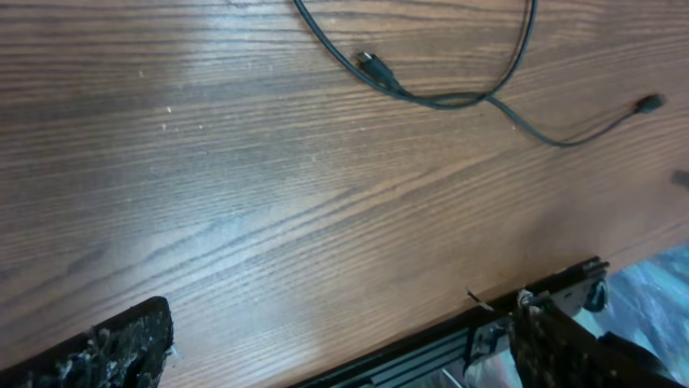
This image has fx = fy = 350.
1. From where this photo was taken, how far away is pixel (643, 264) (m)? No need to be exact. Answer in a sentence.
Relative to the camera, pixel (643, 264) sits at a depth of 0.80 m.
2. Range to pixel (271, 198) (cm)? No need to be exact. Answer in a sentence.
Pixel (271, 198) sits 25 cm from the camera.
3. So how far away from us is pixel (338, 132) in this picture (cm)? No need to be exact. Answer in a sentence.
From the viewpoint of this photo, pixel (338, 132) is 25 cm away.
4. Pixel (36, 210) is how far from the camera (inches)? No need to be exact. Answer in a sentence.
Along the camera's viewing axis, pixel (36, 210) is 8 in out.
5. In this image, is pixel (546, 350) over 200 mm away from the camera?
no
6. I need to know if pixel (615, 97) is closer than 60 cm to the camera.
yes
